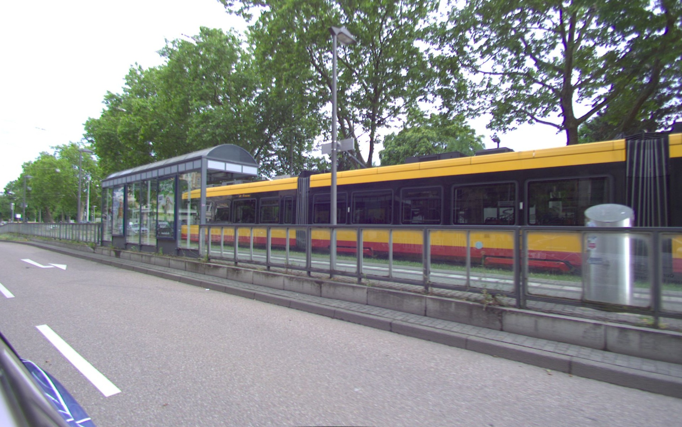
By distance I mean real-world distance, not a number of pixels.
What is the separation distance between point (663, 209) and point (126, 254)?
1507cm

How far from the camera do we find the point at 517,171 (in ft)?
31.3

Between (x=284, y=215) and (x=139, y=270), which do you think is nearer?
(x=139, y=270)

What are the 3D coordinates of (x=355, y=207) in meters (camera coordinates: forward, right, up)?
(13.23, 0.72, 0.19)

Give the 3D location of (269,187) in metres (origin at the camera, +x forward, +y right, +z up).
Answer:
(16.57, -3.11, 1.14)

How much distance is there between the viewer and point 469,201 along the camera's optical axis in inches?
493

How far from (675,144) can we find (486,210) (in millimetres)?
5599

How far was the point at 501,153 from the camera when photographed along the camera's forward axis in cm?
987

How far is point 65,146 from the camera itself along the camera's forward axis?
247 ft

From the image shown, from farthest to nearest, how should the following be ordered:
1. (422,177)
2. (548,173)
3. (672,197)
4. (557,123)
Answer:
(557,123), (422,177), (548,173), (672,197)

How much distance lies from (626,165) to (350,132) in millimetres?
6616

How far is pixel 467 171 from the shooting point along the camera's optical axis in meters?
10.5

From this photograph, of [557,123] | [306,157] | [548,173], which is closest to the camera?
[548,173]

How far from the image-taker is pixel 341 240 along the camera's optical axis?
44.5ft

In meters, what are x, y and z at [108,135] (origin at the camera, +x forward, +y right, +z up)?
(36.23, -23.19, 7.58)

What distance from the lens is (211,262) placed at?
8.51 meters

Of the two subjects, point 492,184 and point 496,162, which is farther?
point 492,184

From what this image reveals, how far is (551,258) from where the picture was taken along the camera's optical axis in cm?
894

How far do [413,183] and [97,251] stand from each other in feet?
41.7

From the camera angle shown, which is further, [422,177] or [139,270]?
[422,177]

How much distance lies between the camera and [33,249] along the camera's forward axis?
58.4 feet

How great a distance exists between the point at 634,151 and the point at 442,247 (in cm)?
513

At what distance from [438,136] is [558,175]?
42.7 metres
